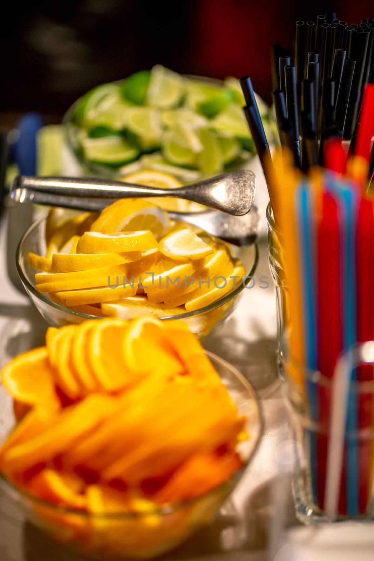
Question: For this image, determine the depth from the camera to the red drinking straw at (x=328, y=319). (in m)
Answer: 0.447 m

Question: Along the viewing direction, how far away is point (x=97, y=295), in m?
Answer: 0.580 m

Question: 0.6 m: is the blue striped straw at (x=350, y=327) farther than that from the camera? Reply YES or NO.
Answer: NO

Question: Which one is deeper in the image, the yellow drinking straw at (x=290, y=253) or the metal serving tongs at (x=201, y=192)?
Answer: the metal serving tongs

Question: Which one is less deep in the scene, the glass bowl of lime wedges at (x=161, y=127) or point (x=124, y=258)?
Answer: point (x=124, y=258)

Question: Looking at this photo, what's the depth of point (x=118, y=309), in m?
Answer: 0.577 m

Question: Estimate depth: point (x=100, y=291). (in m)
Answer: 0.578 m

